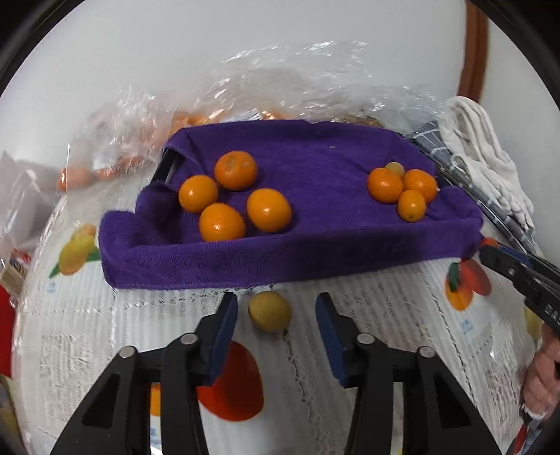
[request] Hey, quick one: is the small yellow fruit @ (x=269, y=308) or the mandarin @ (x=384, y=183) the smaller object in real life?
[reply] The small yellow fruit.
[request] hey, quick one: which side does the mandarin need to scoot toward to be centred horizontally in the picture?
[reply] Left.
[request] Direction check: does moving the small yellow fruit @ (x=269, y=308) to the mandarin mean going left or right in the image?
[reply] Right.
